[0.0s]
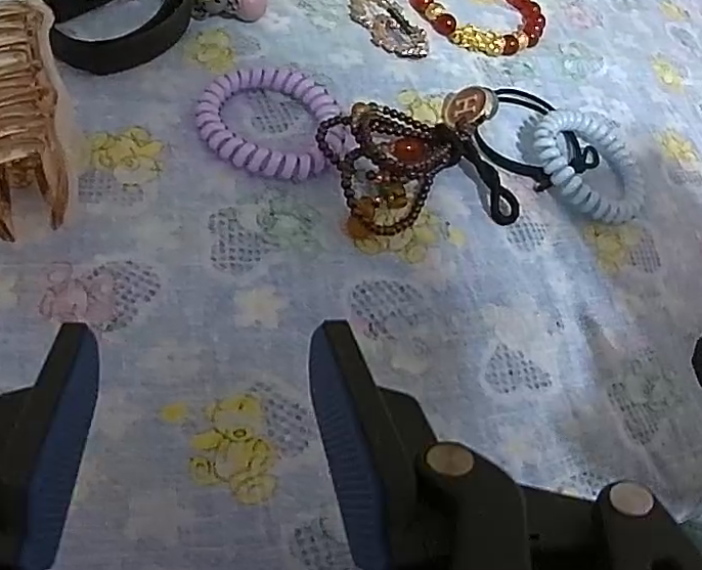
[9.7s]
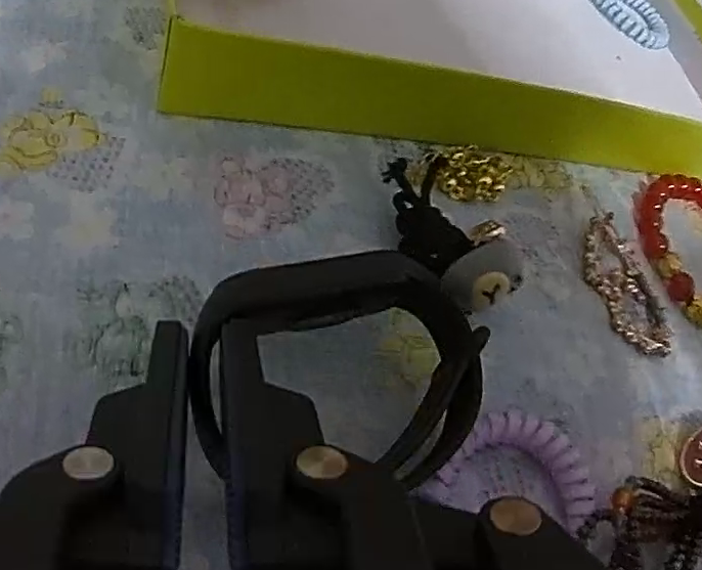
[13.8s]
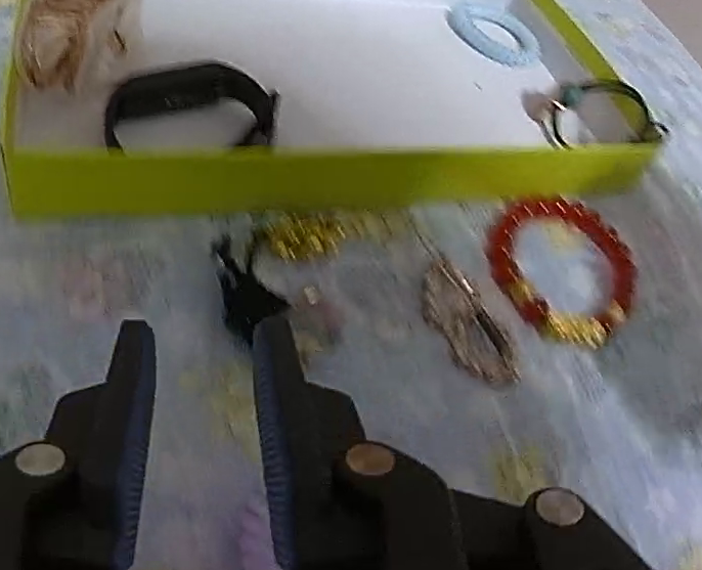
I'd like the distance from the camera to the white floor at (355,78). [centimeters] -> 27.6 centimeters
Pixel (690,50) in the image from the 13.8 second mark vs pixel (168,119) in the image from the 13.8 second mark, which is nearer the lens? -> pixel (168,119) in the image from the 13.8 second mark
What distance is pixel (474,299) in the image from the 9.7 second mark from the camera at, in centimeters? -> 15.4 centimeters
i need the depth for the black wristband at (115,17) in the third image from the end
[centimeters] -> 22.9 centimeters
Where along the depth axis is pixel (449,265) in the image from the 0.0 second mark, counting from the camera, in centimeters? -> 20.3 centimeters
